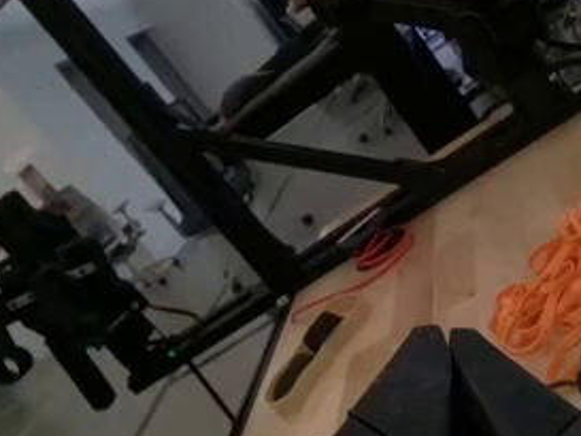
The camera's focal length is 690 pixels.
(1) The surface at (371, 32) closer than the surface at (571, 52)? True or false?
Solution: False
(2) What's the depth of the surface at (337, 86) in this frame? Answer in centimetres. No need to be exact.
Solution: 117 cm
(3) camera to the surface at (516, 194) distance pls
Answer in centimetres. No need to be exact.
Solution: 63 cm
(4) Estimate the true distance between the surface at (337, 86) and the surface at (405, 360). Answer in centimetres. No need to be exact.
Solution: 112 cm
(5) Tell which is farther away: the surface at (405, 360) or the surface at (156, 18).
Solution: The surface at (156, 18)
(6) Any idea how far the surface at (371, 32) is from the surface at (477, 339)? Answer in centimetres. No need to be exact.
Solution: 108 cm
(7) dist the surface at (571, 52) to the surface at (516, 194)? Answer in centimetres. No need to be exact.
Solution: 20 cm
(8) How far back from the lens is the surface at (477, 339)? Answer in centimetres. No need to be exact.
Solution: 9 cm
